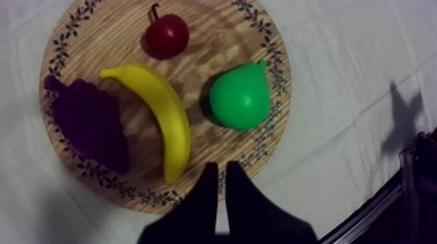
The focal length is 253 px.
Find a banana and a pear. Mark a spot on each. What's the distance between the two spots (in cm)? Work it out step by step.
Banana: pixel (164, 112), depth ≈ 26.6 cm
Pear: pixel (239, 97), depth ≈ 26.0 cm
Offset across the image ≈ 8.1 cm
Depth offset = 26.6 − 26.0 = 0.6 cm
Distance = √(offset across the image² + depth offset²) = √(8.1² + 0.6²) = 8.1 cm
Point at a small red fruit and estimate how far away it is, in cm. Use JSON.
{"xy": [167, 36], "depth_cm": 25.2}
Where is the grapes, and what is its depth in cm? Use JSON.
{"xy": [88, 123], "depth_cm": 23.2}
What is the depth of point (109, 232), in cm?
29.5
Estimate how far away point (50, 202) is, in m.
0.274
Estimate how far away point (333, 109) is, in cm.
35.9
